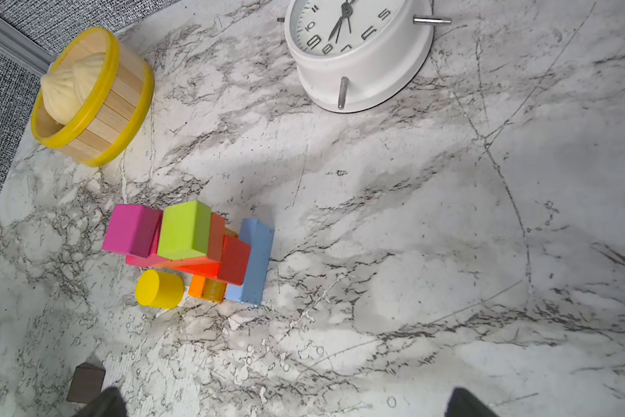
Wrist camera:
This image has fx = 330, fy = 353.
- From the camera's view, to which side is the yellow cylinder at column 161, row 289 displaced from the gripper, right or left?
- Left
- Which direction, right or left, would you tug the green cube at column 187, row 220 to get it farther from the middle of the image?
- Left
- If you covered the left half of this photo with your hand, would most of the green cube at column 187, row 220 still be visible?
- No
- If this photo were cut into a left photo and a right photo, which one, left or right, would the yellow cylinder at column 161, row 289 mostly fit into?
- Left
